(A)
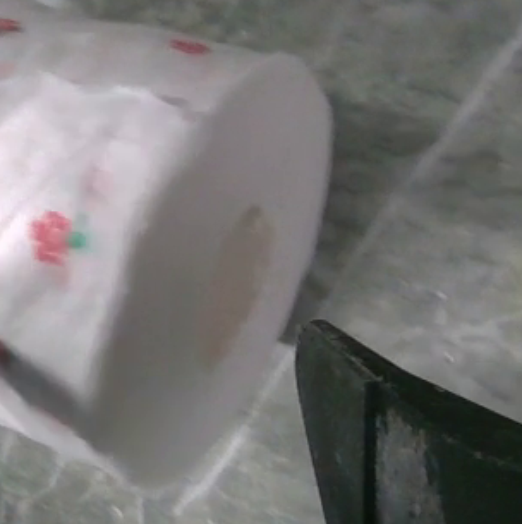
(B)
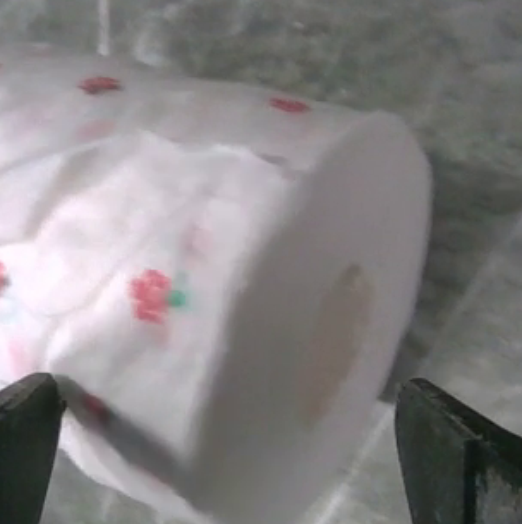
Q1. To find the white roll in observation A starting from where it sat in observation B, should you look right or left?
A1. left

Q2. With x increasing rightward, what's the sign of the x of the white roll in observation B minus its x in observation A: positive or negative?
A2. positive

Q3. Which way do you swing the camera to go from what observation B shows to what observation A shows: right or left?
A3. right

